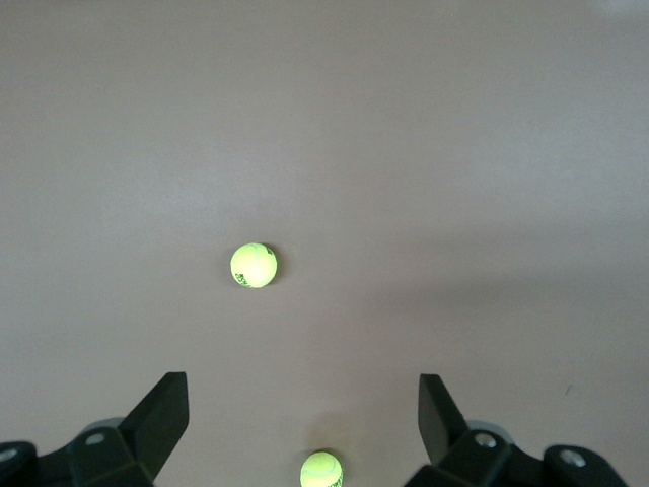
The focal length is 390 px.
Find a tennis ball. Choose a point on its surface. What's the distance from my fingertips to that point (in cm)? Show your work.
Where the fingertips would meet: at (303, 396), depth ≈ 16.4 cm
Tennis ball: at (321, 471), depth ≈ 61.5 cm
Forward = object depth − fingertip depth = 61.5 − 16.4 = 45.1 cm
Right of the fingertips ≈ 0.1 cm
Down from the fingertips ≈ 29.0 cm
Straight-line distance = √(forward² + right² + down²) = √(45.1² + 0.1² + 29.0²) = 53.6 cm
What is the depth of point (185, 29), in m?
0.595
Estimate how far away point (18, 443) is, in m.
0.102
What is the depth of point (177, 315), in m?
0.644
